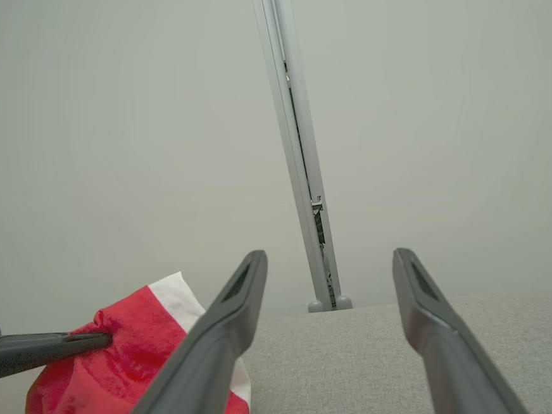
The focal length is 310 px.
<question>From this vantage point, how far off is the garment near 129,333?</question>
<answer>Around 24.5 cm.</answer>
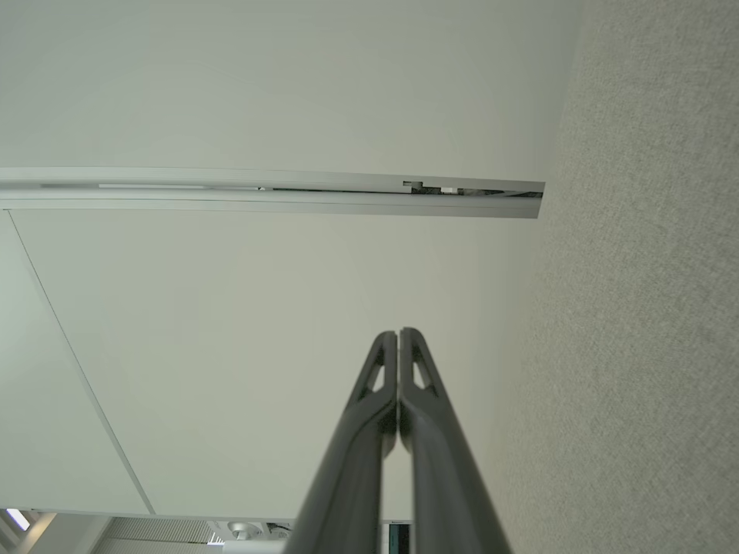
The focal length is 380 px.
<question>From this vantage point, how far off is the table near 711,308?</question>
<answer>Around 14.9 cm.</answer>
